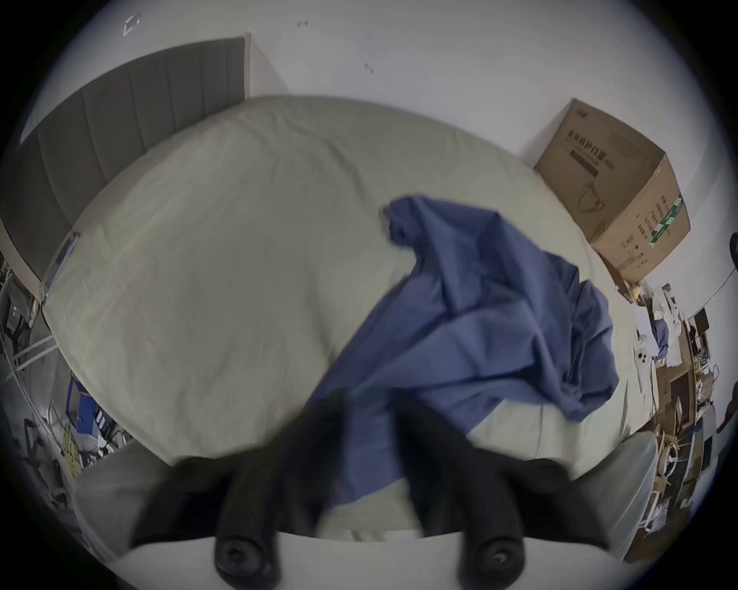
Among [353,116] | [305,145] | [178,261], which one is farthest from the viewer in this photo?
[353,116]

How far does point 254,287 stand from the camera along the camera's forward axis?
0.184 m

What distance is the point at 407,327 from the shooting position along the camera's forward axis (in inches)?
6.98

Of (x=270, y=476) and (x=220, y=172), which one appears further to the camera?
(x=220, y=172)

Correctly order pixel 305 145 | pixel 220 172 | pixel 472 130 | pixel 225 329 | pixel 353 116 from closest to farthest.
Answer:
pixel 225 329, pixel 220 172, pixel 305 145, pixel 353 116, pixel 472 130

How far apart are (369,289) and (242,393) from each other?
142 millimetres

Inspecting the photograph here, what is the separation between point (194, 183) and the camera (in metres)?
0.251

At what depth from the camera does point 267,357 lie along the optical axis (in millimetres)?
155

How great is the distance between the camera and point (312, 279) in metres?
0.200

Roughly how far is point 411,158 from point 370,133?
15.0cm

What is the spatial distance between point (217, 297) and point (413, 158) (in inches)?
17.05

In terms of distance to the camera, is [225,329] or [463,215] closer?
[225,329]

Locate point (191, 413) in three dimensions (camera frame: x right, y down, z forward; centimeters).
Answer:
(-13.9, 9.2, 11.7)

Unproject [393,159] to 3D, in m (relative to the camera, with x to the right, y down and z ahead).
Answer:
(0.047, -0.262, 0.367)

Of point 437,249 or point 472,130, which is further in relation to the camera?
point 472,130

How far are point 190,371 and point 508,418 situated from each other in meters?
0.291

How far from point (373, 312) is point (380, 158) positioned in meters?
0.326

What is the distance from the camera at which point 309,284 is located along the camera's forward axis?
0.196 m

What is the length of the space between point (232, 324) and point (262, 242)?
0.312 ft

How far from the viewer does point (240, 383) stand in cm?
14.1

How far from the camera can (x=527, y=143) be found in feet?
2.358

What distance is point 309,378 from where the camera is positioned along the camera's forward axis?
0.506 feet

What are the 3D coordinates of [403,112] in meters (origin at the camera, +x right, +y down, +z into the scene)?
(0.140, -0.746, 0.677)
